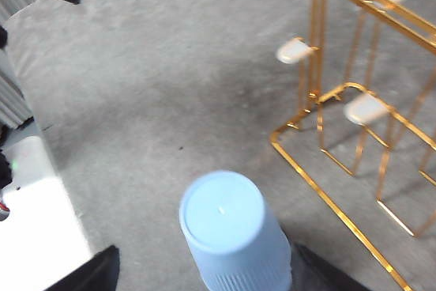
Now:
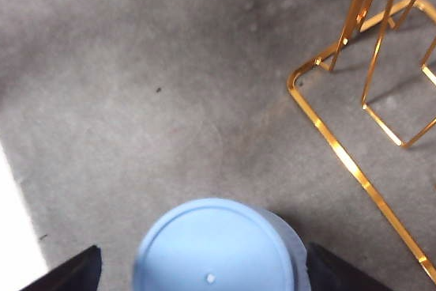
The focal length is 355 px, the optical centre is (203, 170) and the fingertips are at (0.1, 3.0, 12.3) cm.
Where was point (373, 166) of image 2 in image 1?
[333, 190]
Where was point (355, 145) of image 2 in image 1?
[319, 177]
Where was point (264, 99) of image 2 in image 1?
[255, 150]
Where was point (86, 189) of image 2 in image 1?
[129, 218]
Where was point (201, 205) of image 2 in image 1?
[211, 177]
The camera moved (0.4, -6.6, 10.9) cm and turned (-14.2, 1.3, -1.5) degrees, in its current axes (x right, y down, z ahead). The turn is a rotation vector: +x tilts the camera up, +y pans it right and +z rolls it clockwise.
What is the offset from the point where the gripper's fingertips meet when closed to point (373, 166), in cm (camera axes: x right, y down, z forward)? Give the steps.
In image 1: (333, 190)
Lens distortion: small
Corrected for the turn = (333, 190) rotated by (14.2, -1.3, 1.5) degrees = (326, 105)
Parallax in y = 105 - 166 = -61 px
Pixels from centre = 105 - 170 = -65 px
Depth = (focal length * move down - pixels from centre * move ahead) / parallax = (355 * (-6.6) - (-65) * 10.9) / (-61) = (-2343 - (-708.5)) / (-61) = -1634.5 / (-61) = 26.8 cm
Right of the camera = (x - centre x) * depth / focal length = (373 - 203) * 26.8 / 355 = 12.8 cm
Down from the camera = (y - centre y) * depth / focal length = (166 - 170) * 26.8 / 355 = -0.3 cm
From the fingertips = (right, down, depth) - fingertips = (12.8, -0.3, 26.8) - (0.1, 3.0, 12.3) = (12.7, -3.3, 14.5) cm
If I closed now, would that point be between the fingertips? no
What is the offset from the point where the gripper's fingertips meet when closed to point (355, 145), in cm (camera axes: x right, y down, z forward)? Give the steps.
In image 1: (319, 177)
Lens distortion: small
Corrected for the turn = (319, 177) rotated by (14.2, -1.3, 1.5) degrees = (314, 91)
Parallax in y = 91 - 145 = -54 px
Pixels from centre = 91 - 170 = -79 px
Depth = (focal length * move down - pixels from centre * move ahead) / parallax = (355 * (-6.6) - (-79) * 10.9) / (-54) = (-2343 - (-861.1)) / (-54) = -1481.9 / (-54) = 27.4 cm
Right of the camera = (x - centre x) * depth / focal length = (355 - 203) * 27.4 / 355 = 11.7 cm
Down from the camera = (y - centre y) * depth / focal length = (145 - 170) * 27.4 / 355 = -1.9 cm
From the fingertips = (right, down, depth) - fingertips = (11.7, -1.9, 27.4) - (0.1, 3.0, 12.3) = (11.6, -4.9, 15.1) cm
If I closed now, would that point be between the fingertips? no
